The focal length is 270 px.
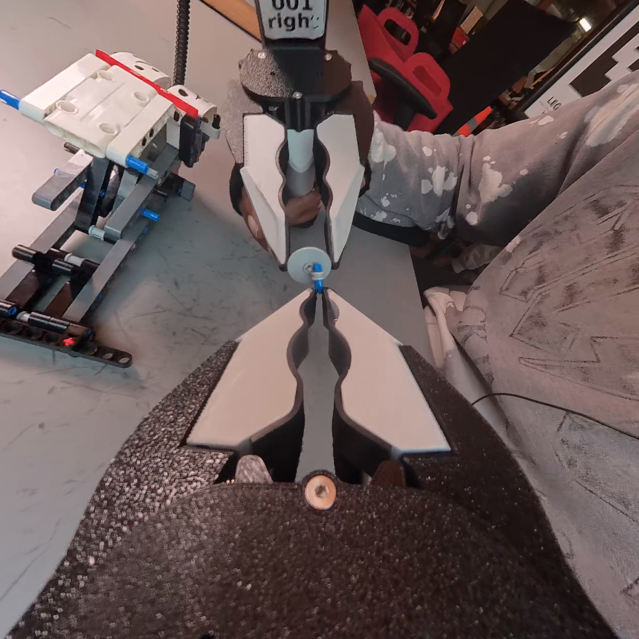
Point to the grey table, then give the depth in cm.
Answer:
[179,276], 19.7 cm

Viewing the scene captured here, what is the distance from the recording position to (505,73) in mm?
802

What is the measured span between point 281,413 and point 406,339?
0.790 ft

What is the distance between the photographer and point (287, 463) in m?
0.17

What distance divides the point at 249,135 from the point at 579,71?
0.74 m

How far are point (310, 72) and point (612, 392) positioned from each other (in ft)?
0.94

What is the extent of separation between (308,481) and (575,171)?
1.182 ft

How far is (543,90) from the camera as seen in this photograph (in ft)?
1.82

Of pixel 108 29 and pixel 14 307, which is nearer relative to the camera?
pixel 14 307

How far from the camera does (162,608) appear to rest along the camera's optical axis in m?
0.04

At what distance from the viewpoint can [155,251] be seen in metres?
0.20

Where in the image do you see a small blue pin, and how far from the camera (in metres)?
[317, 281], 0.144 metres

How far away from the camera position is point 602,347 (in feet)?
0.61

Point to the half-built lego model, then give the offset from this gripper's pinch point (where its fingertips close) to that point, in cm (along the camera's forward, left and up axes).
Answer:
[104,114], offset (-2.4, 10.3, 8.4)

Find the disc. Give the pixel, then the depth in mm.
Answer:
[298,265], 143 mm

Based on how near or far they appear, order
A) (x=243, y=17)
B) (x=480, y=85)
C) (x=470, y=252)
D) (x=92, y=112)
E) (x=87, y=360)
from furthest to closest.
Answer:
(x=470, y=252)
(x=480, y=85)
(x=243, y=17)
(x=87, y=360)
(x=92, y=112)

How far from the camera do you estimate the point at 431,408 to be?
0.07m

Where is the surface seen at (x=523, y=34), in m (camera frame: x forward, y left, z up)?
(0.815, -0.621, 0.868)

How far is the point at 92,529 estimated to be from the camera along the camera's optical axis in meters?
0.05

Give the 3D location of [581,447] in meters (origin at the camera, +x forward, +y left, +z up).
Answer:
(0.179, -0.175, -0.085)

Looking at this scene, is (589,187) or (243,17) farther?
(243,17)
